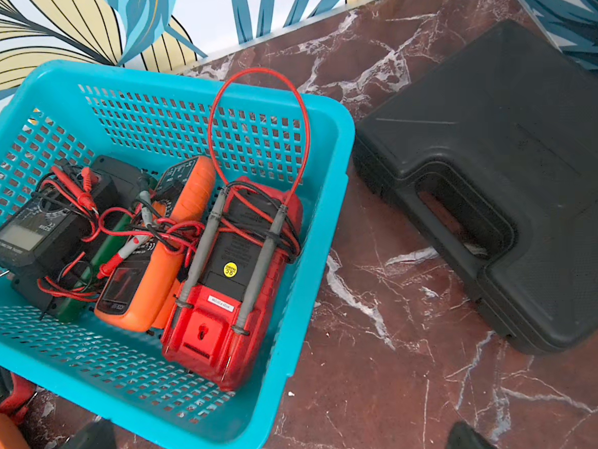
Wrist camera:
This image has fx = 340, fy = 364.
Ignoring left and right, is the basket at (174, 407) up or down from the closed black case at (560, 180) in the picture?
down
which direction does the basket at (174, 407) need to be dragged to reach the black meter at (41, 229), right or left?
left
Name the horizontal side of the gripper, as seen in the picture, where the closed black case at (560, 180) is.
right
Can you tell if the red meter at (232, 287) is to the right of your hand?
no
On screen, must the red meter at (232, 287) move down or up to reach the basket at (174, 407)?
down
